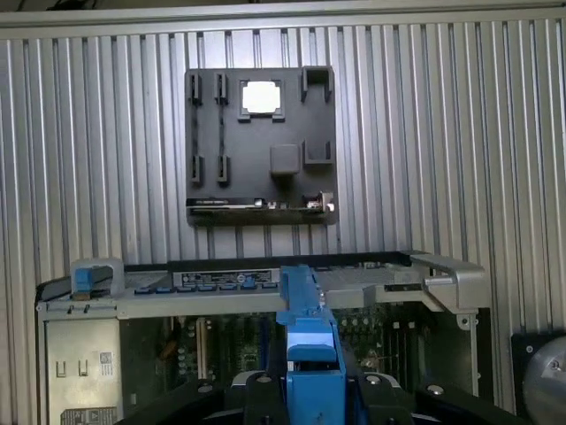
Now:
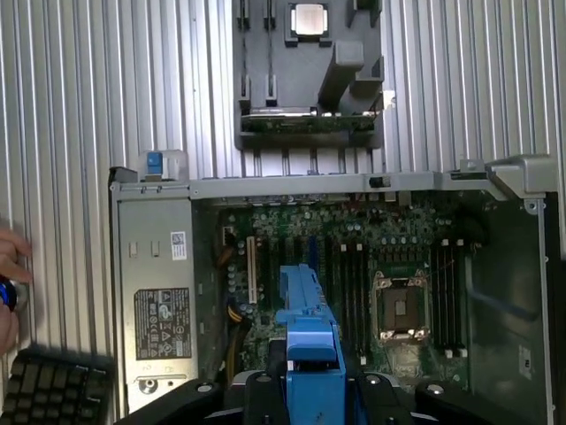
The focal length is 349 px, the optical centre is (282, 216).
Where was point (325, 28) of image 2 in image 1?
[278, 105]
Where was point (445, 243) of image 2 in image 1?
[396, 326]
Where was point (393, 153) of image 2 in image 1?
[349, 227]
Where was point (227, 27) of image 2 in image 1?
[180, 101]
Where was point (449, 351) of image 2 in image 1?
out of view
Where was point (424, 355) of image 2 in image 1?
out of view
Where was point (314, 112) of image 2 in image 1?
[259, 203]
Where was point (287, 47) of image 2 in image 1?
[240, 123]
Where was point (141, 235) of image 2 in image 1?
[69, 354]
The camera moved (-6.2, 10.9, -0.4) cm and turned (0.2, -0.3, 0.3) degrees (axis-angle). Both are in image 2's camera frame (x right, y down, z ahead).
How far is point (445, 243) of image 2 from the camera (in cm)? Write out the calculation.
In image 1: (396, 326)
Lens distortion: small
Corrected for the turn = (396, 326) rotated by (-0.2, 0.3, -0.3) degrees = (399, 327)
Shift in y = 327 - 243 = 84 px
Pixels from centre = 327 - 216 = 111 px
Depth = (focal length · move down - pixels from centre · move ahead) / shift = (349 · 10.9 - 111 · (-0.4)) / 84 = (3804.1 - (-44.4)) / 84 = 3848.5 / 84 = 45.8 cm
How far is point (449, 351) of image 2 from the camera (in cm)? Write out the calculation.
In image 1: out of view, so can't triangulate
Depth ≈ 45.7 cm
